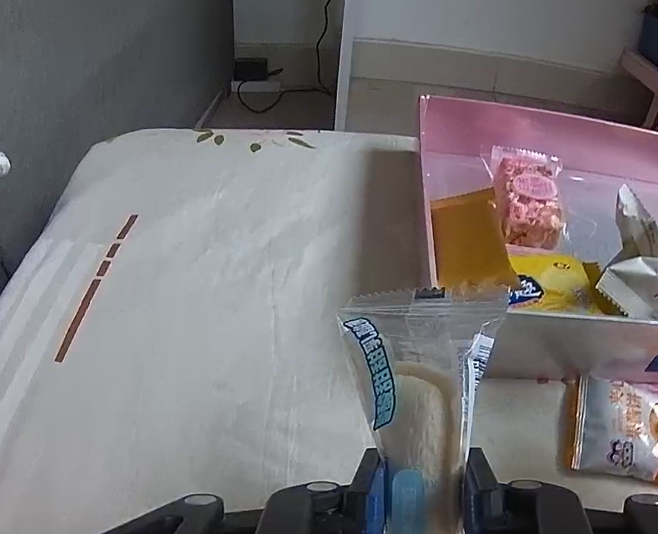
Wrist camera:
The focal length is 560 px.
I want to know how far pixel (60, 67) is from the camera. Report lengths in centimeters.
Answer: 45.7 centimetres
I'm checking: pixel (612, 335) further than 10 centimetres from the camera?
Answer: yes
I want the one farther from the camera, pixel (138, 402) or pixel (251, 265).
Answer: pixel (251, 265)
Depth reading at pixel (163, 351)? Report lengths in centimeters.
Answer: 25.4 centimetres
